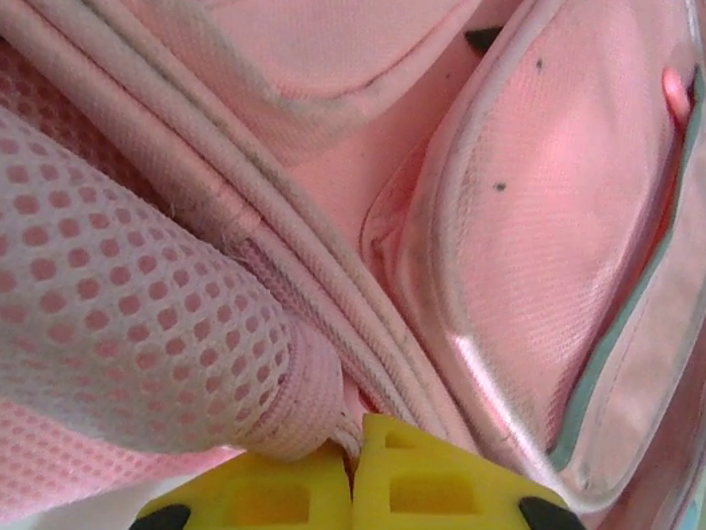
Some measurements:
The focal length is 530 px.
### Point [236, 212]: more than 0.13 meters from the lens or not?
No

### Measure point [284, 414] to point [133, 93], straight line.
0.048 meters

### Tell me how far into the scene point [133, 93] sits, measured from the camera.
0.070 meters

